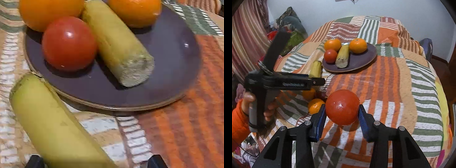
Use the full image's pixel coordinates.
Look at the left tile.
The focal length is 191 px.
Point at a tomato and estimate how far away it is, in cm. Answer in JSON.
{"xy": [69, 43], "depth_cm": 13.9}
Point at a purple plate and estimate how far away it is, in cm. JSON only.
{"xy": [173, 58], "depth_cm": 18.9}
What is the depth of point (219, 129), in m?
0.156
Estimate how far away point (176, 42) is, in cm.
19.9
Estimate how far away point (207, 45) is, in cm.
21.9
